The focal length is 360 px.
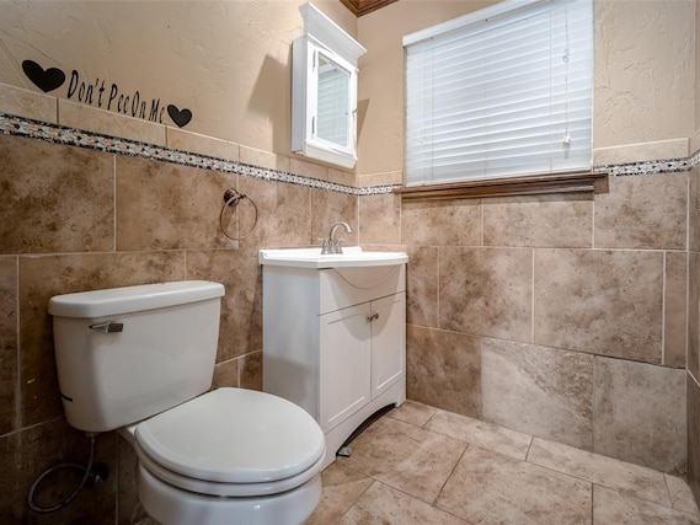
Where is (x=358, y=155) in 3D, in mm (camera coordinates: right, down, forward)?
(52, -675, 2284)

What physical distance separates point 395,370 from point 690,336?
1237 millimetres

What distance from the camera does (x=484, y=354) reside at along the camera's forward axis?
1896mm

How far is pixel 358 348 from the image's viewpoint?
165 cm

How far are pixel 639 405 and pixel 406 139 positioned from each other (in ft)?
5.59

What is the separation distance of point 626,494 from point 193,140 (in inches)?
83.1

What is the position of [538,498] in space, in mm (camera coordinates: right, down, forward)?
(696, 876, 1365)

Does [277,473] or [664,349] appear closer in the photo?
[277,473]

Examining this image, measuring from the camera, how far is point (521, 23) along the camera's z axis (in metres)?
1.79

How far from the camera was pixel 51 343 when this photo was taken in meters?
1.01

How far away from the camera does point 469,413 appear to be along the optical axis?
6.40 ft

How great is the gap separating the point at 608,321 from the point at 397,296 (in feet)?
3.08

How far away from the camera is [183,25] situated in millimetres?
1329

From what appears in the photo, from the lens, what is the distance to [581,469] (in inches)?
60.7

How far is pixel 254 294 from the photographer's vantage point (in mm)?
1595

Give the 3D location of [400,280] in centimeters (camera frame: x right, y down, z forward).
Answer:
(27, 10, 199)

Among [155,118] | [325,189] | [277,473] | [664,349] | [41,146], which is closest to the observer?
[277,473]

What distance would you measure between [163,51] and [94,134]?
0.43 meters

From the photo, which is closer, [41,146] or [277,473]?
[277,473]

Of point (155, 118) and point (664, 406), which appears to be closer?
point (155, 118)

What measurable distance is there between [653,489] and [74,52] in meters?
2.51

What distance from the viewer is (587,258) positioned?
64.7 inches

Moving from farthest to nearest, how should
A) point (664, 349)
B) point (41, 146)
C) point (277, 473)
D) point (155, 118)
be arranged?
point (664, 349) > point (155, 118) > point (41, 146) > point (277, 473)
